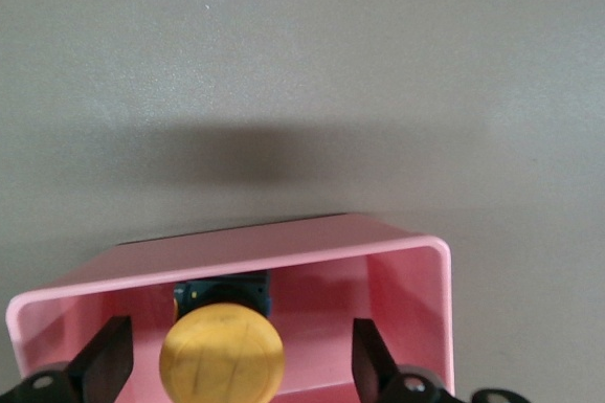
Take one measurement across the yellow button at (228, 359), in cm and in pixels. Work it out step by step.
True size: about 3.8 cm
Endpoints: (166, 391), (278, 335)
Size in pixels = sqrt((278 - 166)^2 + (391 - 335)^2) = 125 px
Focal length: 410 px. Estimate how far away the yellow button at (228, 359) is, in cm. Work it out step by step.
Depth = focal length * true size / size in pixels = 410 * 3.8 / 125 = 12.5 cm
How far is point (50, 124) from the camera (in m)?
0.185
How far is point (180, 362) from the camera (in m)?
0.121
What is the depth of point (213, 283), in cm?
14.4
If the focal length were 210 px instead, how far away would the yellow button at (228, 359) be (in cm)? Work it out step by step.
Depth = focal length * true size / size in pixels = 210 * 3.8 / 125 = 6.4 cm
